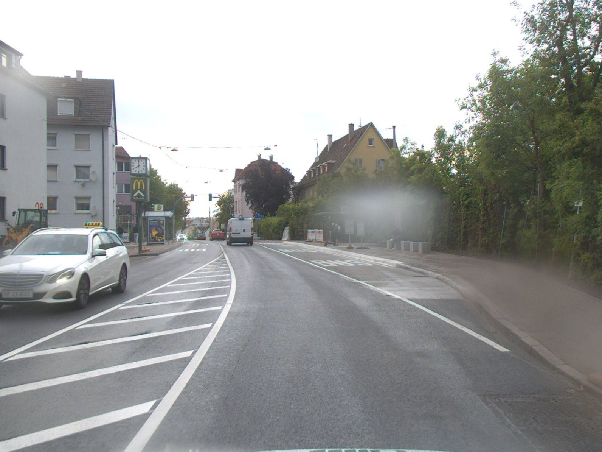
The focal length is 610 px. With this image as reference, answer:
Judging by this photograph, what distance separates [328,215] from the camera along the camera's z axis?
57281 mm

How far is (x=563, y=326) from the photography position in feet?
27.0

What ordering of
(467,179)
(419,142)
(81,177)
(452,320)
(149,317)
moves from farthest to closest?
(81,177)
(419,142)
(467,179)
(149,317)
(452,320)

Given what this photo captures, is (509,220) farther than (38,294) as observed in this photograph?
Yes

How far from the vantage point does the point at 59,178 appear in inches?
2108

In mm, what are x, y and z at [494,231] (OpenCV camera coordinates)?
(8000, 223, 24990)

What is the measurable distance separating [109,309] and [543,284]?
935 centimetres

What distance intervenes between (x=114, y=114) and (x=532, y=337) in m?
59.6

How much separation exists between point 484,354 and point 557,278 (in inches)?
340

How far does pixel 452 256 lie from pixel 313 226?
38.4 m

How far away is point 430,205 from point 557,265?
58.7ft

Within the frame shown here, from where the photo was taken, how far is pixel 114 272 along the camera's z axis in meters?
13.8

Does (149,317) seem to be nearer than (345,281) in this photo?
Yes

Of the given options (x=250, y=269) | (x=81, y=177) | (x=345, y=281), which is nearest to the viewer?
(x=345, y=281)

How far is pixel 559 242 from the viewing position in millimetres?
16802

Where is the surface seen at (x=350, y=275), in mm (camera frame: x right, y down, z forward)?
(1567, 1486, 19237)

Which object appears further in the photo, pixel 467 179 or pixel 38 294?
pixel 467 179

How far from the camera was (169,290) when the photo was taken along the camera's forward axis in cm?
1533

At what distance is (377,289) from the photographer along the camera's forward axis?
15046mm

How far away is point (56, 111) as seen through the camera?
177ft

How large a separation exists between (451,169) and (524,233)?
10538mm

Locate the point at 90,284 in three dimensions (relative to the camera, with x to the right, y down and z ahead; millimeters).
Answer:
(-4146, 1101, 12243)

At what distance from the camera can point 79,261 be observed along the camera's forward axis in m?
12.5
